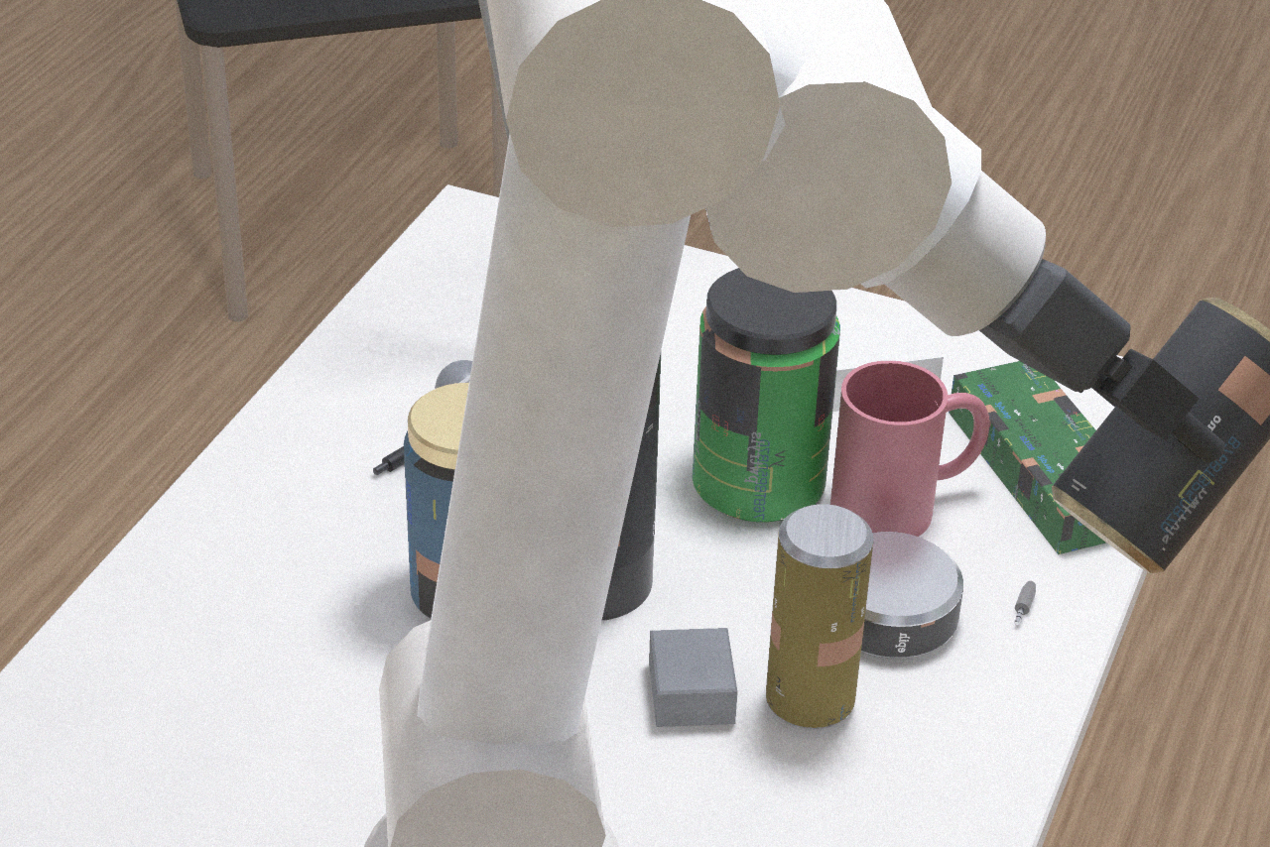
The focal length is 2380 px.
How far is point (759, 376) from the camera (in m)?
1.456
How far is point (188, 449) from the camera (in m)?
3.077
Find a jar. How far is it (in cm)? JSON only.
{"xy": [764, 398], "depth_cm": 146.6}
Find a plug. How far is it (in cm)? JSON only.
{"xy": [1025, 600], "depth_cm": 146.9}
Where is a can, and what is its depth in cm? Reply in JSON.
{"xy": [910, 597], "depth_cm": 143.0}
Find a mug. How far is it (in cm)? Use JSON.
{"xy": [895, 453], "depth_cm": 147.5}
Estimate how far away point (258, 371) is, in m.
3.213
